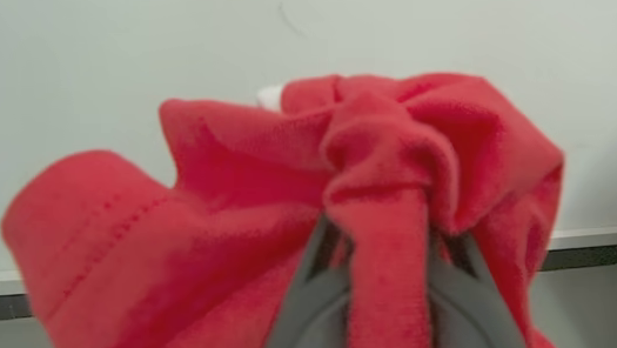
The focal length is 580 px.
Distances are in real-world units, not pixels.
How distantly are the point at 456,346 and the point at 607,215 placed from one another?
0.815 m

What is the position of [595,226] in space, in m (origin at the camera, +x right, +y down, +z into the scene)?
(0.413, 0.076, 0.787)

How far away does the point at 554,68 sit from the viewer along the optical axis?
62.5 cm

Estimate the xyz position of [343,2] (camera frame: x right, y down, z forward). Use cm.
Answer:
(3.5, -16.7, 55.2)

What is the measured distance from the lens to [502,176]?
96 millimetres

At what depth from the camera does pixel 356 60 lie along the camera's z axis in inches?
23.12

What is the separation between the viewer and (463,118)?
0.099 m

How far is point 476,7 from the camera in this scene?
1.874ft

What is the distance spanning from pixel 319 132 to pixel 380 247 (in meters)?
0.029

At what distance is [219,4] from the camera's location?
21.20 inches

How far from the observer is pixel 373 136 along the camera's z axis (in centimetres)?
9.5

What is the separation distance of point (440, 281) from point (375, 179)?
0.019 meters

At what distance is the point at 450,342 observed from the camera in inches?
2.95

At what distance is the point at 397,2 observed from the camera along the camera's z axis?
0.558m

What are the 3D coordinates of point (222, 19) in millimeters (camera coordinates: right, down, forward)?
(-79, -146, 547)

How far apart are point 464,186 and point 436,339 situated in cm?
2.9
